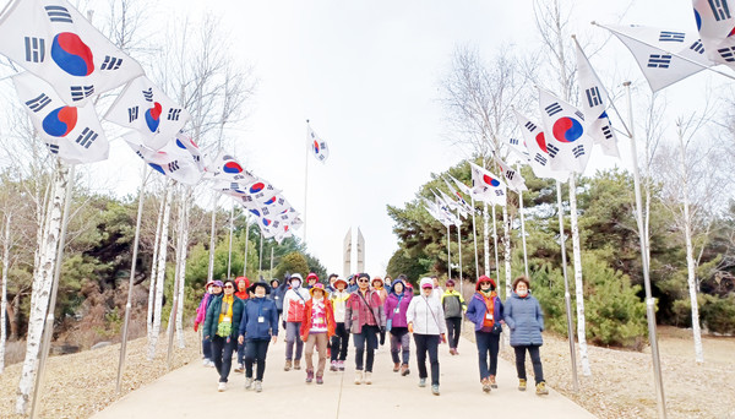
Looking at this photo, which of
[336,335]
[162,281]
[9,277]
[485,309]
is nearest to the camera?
[485,309]

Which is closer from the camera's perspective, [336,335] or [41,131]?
[41,131]

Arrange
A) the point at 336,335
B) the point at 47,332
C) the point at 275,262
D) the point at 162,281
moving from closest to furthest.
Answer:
1. the point at 47,332
2. the point at 336,335
3. the point at 162,281
4. the point at 275,262

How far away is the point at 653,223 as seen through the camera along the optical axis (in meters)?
27.4

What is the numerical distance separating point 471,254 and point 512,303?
761 inches

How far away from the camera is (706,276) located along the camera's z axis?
26.4 metres

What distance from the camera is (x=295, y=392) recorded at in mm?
7469

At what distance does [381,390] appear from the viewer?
25.0 feet

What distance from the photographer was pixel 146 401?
7039 millimetres

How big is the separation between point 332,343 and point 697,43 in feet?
25.2

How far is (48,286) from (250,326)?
294 cm

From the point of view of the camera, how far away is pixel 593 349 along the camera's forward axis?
1328 cm

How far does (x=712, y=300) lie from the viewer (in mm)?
26359

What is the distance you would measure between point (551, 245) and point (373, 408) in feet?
67.1

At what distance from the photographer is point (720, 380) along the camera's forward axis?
1002cm

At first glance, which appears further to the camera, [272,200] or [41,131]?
[272,200]

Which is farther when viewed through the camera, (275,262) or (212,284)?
(275,262)

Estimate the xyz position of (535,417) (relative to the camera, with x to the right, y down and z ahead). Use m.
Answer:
(2.14, 2.64, 6.14)

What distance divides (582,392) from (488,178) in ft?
22.7

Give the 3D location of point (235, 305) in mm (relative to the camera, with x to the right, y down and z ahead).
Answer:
(-2164, 1580, 7930)

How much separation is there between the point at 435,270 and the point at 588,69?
74.8ft

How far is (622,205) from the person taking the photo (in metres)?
28.0

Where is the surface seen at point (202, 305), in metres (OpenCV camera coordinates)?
(-3.27, 1.91, 9.59)
